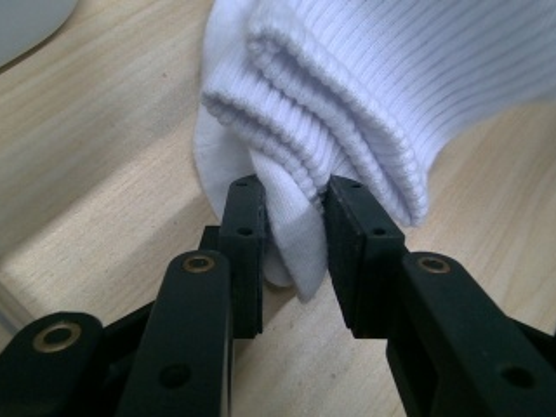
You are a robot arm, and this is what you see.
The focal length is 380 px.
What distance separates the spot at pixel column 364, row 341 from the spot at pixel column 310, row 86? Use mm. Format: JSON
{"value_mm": 75}
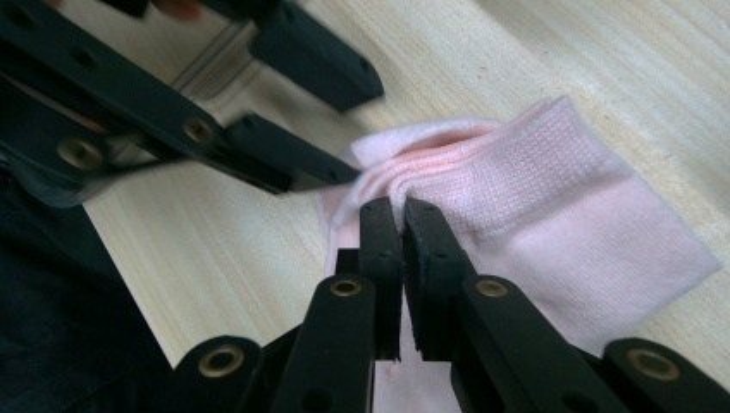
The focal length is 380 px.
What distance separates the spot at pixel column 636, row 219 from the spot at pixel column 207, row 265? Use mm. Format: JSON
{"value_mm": 148}
